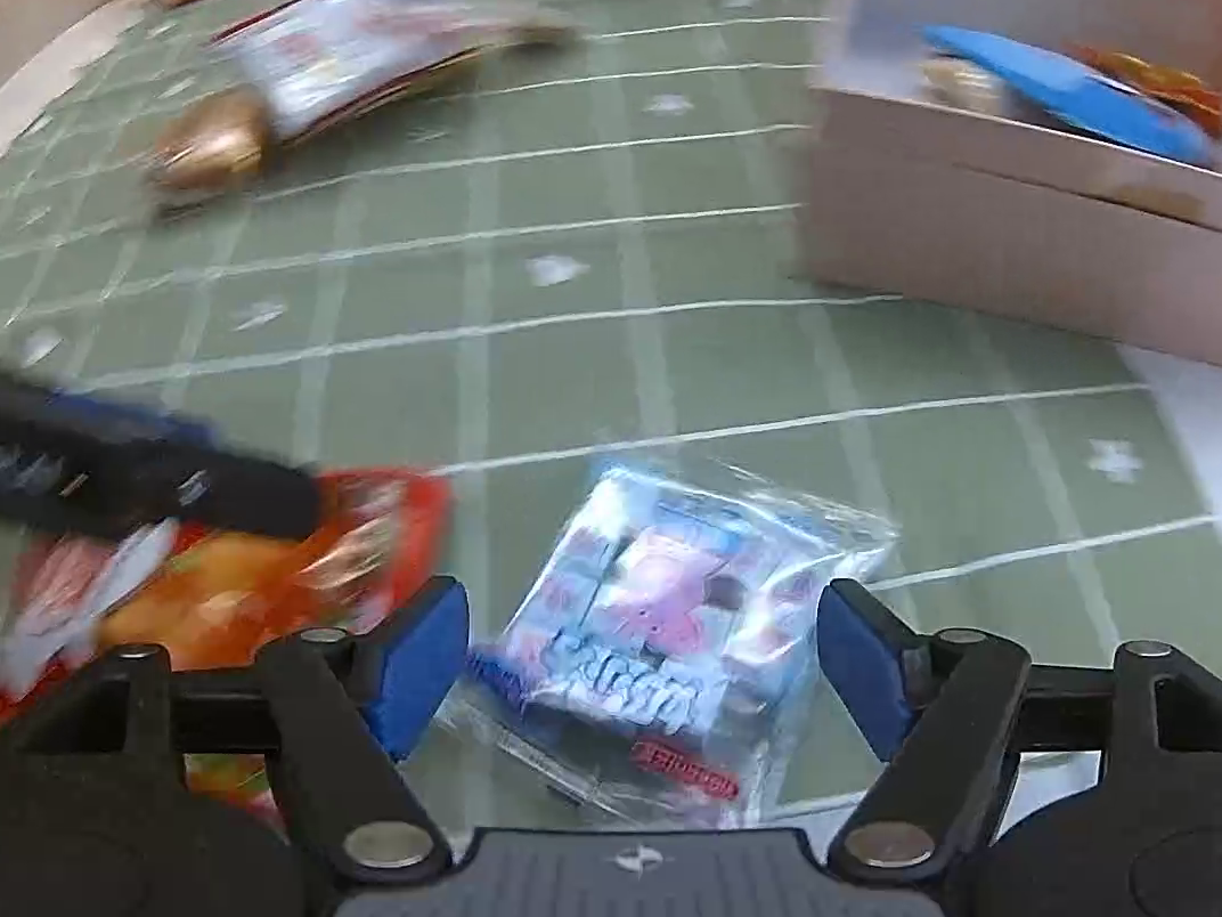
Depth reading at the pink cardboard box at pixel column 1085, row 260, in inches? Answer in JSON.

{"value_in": 8.7}

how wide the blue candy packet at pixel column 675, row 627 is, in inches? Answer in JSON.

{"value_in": 2.5}

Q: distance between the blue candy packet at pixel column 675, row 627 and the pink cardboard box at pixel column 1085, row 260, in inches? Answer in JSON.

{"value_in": 6.2}

